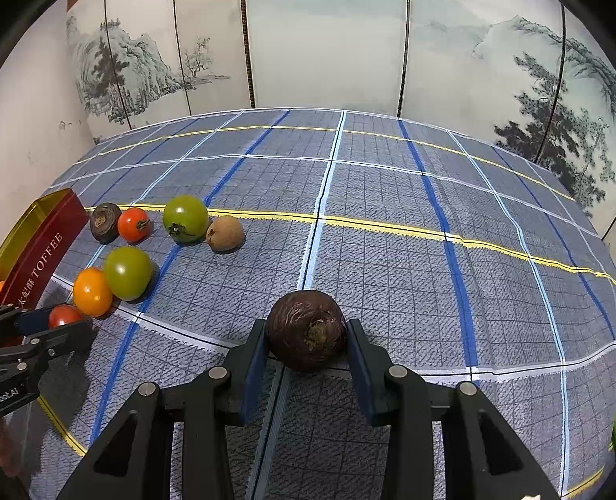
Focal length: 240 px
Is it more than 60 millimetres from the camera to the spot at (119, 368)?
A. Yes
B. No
A

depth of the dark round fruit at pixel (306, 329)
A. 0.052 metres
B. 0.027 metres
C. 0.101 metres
C

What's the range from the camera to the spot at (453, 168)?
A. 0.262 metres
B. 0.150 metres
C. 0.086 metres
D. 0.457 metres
A

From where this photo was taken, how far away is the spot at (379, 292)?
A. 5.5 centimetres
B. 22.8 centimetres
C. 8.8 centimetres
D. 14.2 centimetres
D

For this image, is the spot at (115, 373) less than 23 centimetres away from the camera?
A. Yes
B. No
A

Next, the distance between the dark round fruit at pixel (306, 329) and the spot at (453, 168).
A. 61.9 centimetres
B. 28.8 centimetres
B

